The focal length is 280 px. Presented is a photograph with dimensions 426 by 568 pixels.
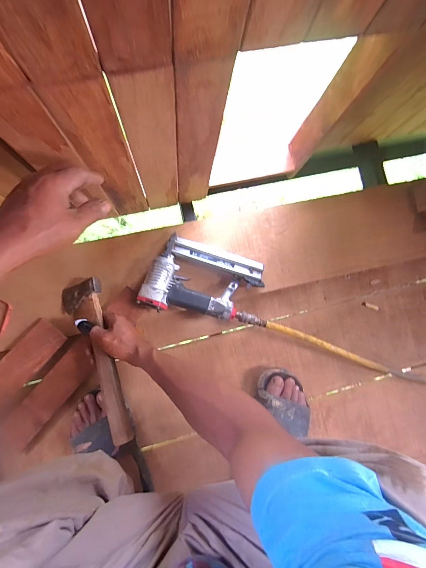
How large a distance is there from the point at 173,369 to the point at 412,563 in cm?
32.8

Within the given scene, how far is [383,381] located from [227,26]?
0.715m

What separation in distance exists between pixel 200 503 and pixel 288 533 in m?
0.260

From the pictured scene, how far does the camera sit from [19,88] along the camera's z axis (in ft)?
0.846

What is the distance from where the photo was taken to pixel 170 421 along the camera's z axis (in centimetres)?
58.8

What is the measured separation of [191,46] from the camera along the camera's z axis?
0.256 meters

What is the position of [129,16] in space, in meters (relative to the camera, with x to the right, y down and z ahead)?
(-0.065, -0.208, 0.218)

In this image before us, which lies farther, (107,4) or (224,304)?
(224,304)

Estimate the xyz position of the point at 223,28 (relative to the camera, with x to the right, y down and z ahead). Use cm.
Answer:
(0.9, -22.3, 24.6)

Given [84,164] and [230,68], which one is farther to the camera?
[84,164]

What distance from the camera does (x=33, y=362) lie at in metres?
0.547

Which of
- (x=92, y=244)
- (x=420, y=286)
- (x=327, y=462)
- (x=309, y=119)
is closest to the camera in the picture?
(x=327, y=462)

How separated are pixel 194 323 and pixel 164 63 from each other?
45.5cm

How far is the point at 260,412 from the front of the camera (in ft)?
1.170

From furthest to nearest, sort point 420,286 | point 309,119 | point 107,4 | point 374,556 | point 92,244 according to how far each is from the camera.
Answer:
point 420,286 > point 92,244 > point 309,119 > point 107,4 > point 374,556

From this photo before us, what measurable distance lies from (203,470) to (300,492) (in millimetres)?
416

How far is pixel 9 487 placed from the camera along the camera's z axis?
0.985ft

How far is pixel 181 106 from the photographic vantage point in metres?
0.333

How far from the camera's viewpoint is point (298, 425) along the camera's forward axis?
1.837 ft

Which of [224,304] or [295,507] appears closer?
[295,507]

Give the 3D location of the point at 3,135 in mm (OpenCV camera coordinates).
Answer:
(-234, -165, 308)

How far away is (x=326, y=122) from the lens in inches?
19.35

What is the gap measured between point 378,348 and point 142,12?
2.336ft
